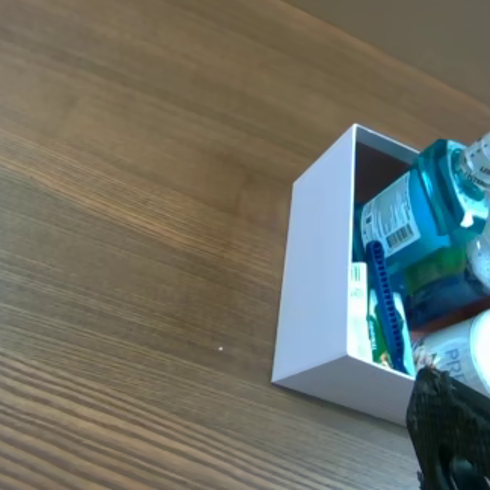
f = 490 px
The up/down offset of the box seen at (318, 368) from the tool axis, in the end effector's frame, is 6 in down.
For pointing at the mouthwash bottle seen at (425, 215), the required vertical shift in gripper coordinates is down.
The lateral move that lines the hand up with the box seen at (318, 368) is 4 in right.
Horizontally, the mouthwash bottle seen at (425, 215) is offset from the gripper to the right.
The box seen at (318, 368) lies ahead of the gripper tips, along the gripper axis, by 7 in.
